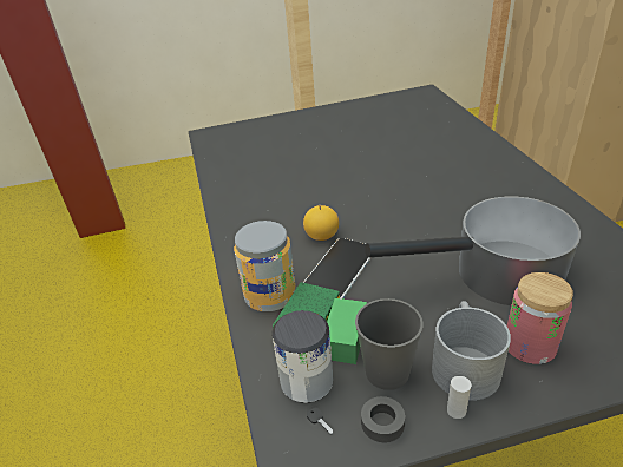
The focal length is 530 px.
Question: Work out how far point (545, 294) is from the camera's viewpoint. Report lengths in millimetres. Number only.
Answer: 682

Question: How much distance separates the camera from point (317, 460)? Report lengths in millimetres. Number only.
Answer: 640

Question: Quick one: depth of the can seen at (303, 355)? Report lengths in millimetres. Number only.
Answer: 646

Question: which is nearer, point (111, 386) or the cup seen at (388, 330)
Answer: cup seen at (388, 330)

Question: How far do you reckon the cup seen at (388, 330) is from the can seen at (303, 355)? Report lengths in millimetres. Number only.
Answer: 150

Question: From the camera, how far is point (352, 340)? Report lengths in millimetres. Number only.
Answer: 740

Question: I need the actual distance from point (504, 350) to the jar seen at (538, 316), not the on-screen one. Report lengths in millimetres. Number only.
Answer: 68

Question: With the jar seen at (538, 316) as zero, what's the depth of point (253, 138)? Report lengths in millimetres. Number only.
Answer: 692

